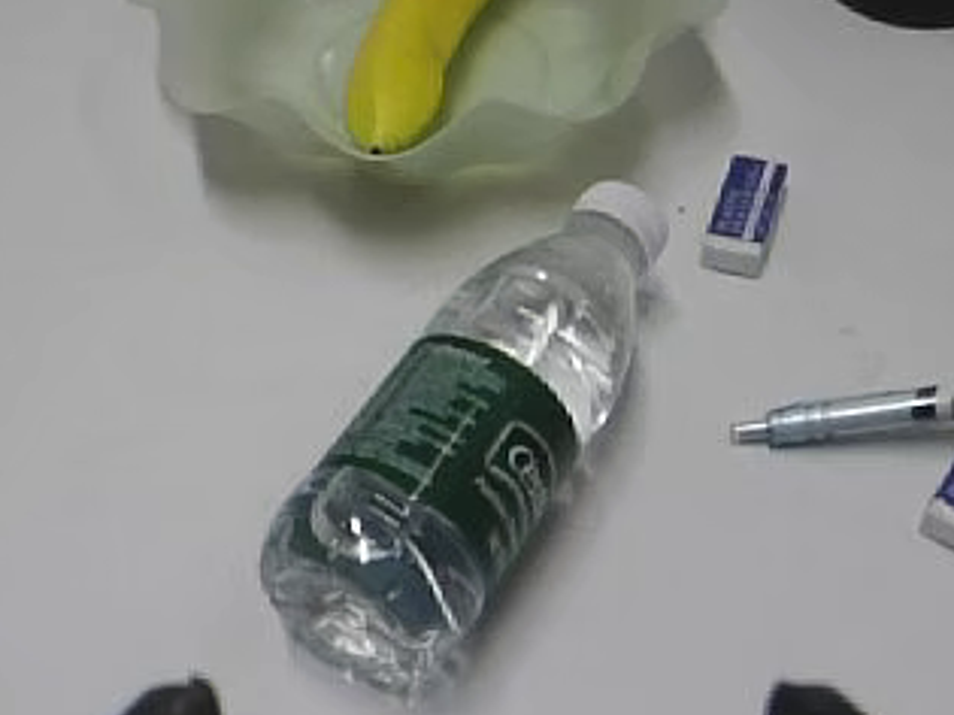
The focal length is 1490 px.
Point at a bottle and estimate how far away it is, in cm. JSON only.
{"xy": [395, 543], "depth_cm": 35.5}
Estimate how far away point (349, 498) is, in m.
0.361
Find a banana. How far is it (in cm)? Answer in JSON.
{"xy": [395, 95], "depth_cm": 51.3}
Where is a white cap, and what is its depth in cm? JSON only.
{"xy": [616, 201], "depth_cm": 44.5}
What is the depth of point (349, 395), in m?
0.473
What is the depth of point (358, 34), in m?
0.596
